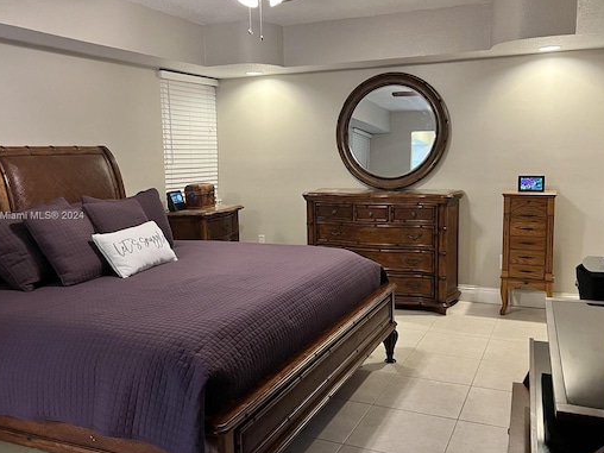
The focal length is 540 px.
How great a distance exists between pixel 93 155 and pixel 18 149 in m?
0.60

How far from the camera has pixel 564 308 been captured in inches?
96.1

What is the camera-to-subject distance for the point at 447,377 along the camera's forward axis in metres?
3.38

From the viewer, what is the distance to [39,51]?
3838 mm

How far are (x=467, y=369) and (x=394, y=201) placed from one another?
5.49ft

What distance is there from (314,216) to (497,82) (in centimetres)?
204

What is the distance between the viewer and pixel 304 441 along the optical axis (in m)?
2.69

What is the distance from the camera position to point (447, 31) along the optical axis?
4481 mm

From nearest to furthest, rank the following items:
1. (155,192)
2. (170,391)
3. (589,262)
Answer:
(170,391)
(589,262)
(155,192)

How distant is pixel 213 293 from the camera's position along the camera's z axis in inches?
100

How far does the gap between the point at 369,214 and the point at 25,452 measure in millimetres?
3145

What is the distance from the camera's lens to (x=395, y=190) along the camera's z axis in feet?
16.8

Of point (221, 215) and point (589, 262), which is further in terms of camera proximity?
point (221, 215)

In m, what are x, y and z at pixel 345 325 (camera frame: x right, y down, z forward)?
(0.23, 0.52, 2.82)

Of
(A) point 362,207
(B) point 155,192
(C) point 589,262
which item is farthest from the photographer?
(A) point 362,207

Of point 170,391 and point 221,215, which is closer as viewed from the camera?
point 170,391

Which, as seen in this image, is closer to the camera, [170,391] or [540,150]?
[170,391]

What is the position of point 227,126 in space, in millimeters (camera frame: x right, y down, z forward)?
(-813, -1096, 5881)

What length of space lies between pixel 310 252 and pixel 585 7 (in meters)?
2.15

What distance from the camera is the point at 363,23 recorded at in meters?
4.79

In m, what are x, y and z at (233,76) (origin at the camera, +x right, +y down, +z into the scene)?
(-0.72, -1.58, 5.65)

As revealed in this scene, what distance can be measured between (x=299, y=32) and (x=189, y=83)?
1.23m

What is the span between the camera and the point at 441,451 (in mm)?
2557
